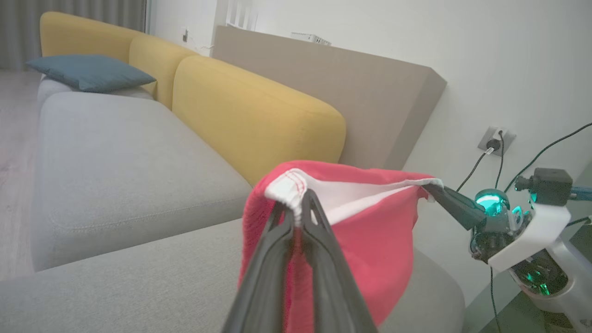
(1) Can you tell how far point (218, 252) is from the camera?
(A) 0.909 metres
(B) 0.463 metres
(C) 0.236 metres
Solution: B
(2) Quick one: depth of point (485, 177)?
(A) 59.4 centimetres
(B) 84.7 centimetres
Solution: B
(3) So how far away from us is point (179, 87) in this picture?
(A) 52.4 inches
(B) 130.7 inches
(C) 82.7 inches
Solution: A
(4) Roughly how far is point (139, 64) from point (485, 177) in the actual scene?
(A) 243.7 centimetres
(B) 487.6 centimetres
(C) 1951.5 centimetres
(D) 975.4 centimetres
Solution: A
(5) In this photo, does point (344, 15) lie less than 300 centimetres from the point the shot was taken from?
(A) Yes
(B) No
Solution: A
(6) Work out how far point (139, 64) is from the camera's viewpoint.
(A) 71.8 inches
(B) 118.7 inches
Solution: A
